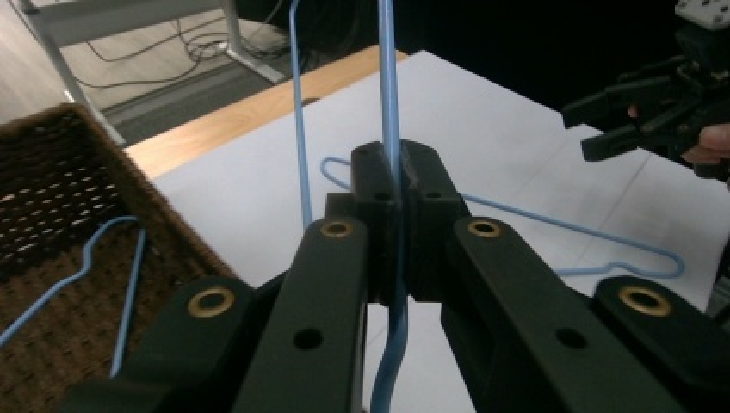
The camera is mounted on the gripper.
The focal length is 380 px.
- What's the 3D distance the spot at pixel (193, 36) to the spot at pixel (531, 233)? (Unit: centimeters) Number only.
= 226.3
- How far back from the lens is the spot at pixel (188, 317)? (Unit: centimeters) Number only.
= 6.0
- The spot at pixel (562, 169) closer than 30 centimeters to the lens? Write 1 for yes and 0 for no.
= 0
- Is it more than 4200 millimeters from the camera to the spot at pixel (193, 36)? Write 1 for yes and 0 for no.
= 0
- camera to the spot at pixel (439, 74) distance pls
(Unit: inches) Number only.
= 24.4
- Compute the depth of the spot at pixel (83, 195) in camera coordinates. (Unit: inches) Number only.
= 13.4
